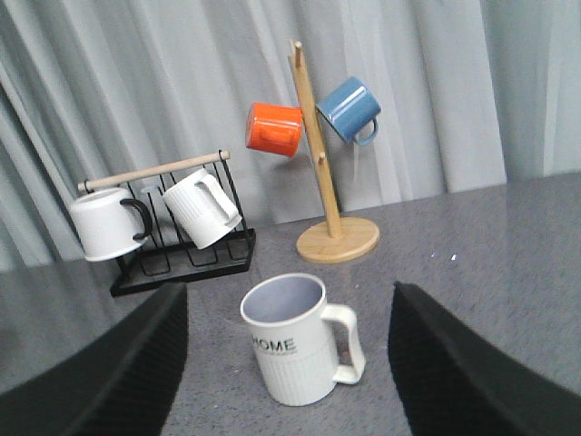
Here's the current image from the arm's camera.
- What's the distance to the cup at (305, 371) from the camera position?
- 41.1 cm
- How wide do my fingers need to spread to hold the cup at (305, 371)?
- 10.0 cm
